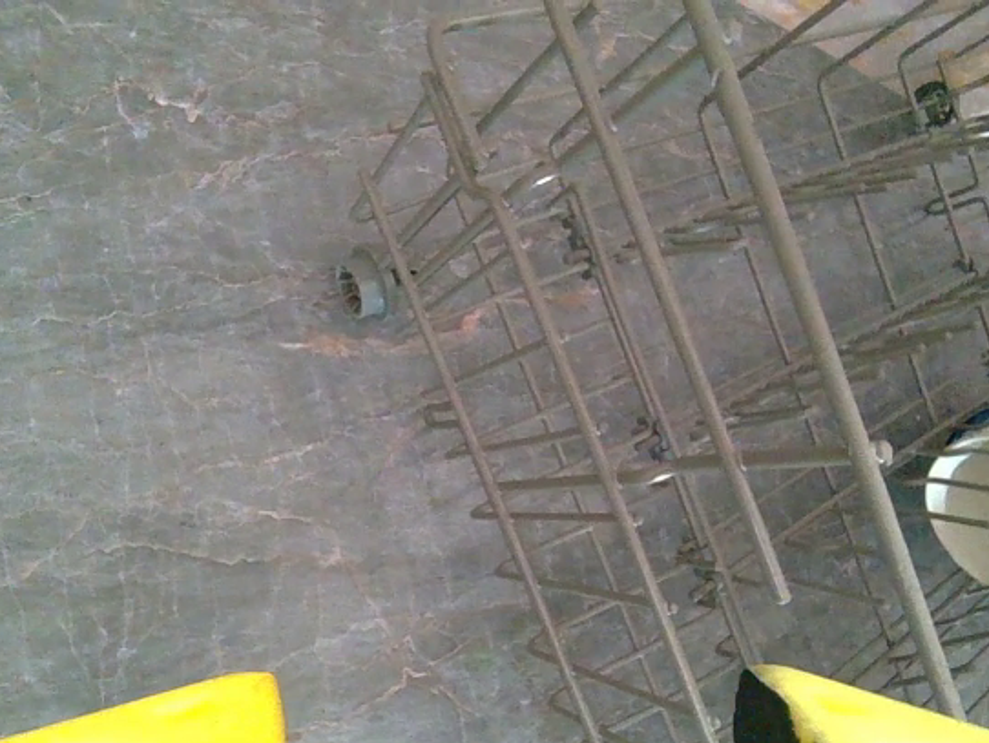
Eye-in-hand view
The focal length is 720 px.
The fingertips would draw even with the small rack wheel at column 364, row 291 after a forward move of 24.9 cm.
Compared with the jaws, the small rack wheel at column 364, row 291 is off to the left.
